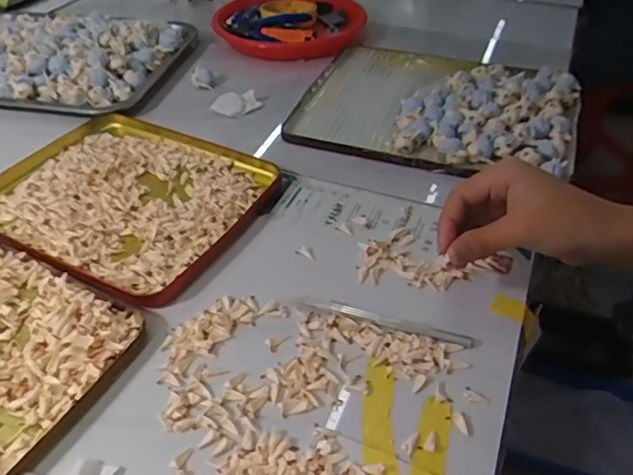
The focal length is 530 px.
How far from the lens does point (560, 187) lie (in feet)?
1.167

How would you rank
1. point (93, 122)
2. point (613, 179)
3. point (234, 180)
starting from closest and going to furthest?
point (234, 180) → point (93, 122) → point (613, 179)

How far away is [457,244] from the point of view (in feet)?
1.211

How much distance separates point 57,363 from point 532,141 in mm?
469

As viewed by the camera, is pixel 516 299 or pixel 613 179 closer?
pixel 516 299

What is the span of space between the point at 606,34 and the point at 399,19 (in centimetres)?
41.1

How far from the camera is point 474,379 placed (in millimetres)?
366

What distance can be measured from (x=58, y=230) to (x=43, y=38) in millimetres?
357

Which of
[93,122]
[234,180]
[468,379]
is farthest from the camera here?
[93,122]

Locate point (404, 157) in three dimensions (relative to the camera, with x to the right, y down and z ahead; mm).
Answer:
(89, -81, 543)

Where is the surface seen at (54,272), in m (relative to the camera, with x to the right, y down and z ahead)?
(-0.213, 0.028, 0.434)

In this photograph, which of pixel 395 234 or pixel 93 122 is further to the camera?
pixel 93 122

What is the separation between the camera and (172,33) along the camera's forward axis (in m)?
0.742

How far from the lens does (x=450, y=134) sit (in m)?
0.554

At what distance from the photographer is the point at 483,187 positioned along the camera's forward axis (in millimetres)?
369

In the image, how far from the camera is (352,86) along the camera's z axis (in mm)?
668

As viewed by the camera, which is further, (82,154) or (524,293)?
(82,154)

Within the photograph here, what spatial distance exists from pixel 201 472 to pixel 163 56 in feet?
1.828

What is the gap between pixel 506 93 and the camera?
0.590 m

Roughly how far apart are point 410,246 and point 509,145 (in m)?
0.166

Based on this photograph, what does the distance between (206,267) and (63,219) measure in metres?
0.143

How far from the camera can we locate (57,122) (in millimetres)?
620

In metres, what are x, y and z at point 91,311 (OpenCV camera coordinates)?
(-0.165, 0.054, 0.391)
